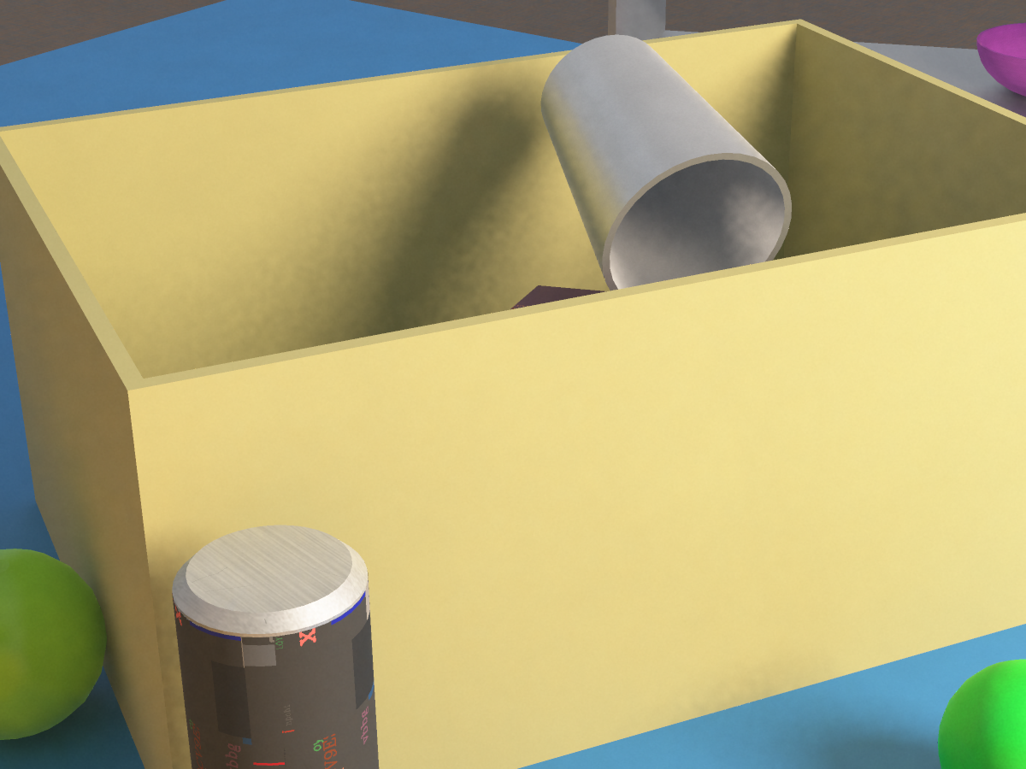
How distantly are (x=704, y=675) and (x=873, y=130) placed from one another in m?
0.288

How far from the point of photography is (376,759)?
52.1cm

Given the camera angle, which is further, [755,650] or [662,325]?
[755,650]

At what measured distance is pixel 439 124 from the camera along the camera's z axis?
80.2 centimetres

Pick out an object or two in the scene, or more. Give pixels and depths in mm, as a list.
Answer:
- cup (639, 142): 691 mm

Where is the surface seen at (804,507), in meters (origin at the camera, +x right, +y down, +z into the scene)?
(0.101, 0.043, 0.635)

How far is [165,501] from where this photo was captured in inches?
20.95

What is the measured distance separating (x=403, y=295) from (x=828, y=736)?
296 millimetres

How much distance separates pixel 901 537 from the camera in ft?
2.164

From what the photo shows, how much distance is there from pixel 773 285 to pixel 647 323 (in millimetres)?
46

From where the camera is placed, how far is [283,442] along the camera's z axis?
540 mm

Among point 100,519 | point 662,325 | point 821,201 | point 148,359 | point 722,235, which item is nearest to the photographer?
point 662,325

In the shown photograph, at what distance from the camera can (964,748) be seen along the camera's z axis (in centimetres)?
57.6

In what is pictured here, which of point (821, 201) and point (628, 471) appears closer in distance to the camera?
point (628, 471)

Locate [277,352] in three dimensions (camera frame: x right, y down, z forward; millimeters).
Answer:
(-105, -14, 815)

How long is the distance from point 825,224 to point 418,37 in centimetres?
68.5

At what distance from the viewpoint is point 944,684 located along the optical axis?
0.670 metres

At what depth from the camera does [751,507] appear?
0.625 metres
